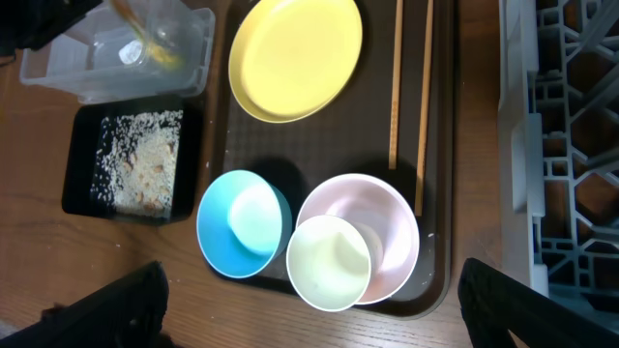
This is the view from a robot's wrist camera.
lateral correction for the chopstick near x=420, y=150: Right
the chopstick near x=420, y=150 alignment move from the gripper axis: 11.2 cm right, 3.9 cm down
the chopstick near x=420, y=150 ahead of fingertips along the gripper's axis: 22.4 cm
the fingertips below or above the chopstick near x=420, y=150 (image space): Below
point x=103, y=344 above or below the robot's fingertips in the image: Below
